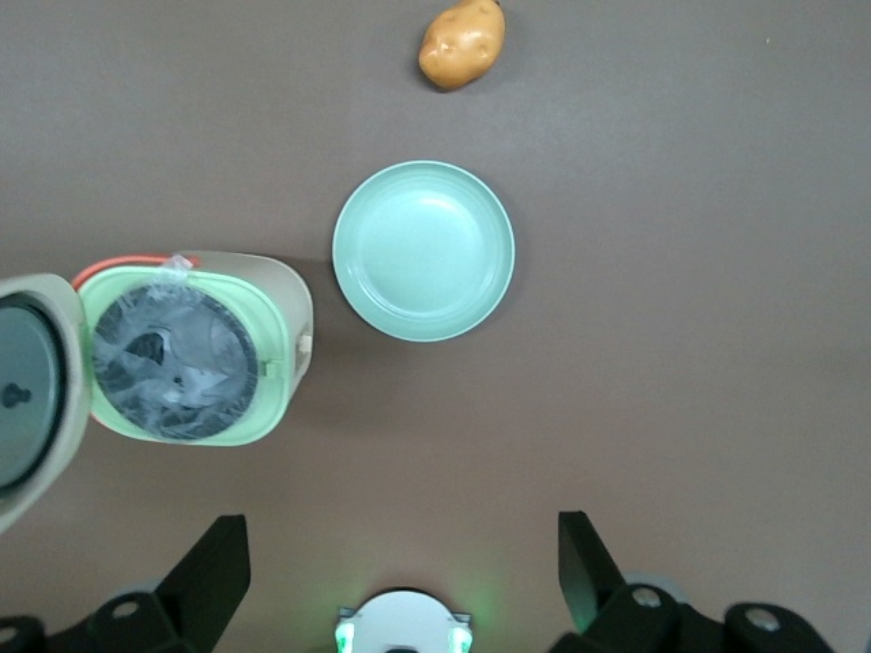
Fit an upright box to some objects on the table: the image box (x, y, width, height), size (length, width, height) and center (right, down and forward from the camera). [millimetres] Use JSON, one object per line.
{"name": "turquoise plate", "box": [333, 161, 181, 180], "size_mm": [194, 193, 19], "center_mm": [-13, -83, 589]}

